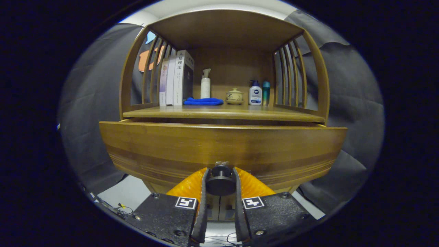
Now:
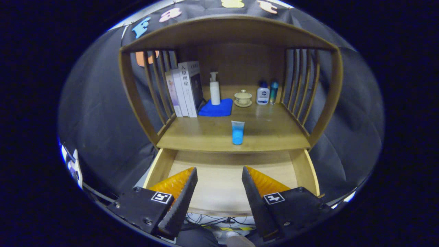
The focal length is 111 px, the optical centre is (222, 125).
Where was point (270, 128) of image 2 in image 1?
[269, 110]
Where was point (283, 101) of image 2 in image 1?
[278, 102]
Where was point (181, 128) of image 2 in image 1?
[160, 109]
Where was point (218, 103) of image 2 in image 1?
[207, 97]
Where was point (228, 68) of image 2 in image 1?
[221, 69]
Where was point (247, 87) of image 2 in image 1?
[238, 87]
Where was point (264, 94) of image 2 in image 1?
[256, 93]
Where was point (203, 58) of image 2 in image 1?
[200, 59]
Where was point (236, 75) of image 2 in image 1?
[228, 76]
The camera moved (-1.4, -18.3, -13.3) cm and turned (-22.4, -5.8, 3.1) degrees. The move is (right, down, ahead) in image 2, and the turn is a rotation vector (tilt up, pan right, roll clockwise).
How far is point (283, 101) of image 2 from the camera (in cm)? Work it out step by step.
Match in image 1: (278, 102)
Lens distortion: too large to triangulate
Estimated depth ≈ 50.5 cm
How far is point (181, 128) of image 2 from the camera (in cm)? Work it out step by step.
Match in image 1: (160, 109)
Lens distortion: too large to triangulate
Estimated depth ≈ 41.9 cm
